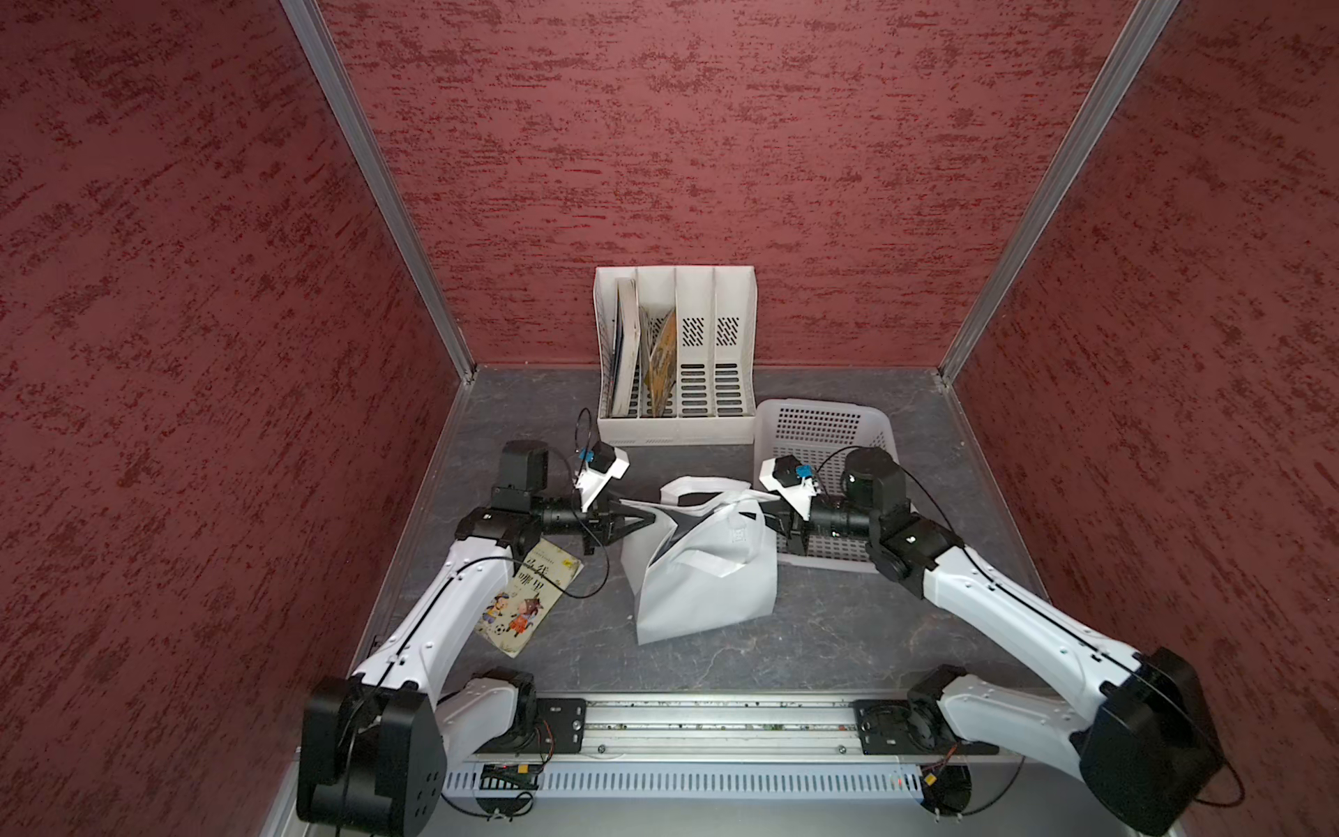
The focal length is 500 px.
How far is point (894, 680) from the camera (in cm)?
80.2
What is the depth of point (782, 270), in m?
1.06
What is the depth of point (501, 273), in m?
1.07
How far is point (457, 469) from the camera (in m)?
1.05
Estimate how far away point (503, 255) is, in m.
1.03
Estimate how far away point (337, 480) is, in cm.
81.4
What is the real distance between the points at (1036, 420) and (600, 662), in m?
0.92
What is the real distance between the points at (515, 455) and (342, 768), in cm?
33.0
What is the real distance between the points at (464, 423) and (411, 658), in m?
0.78
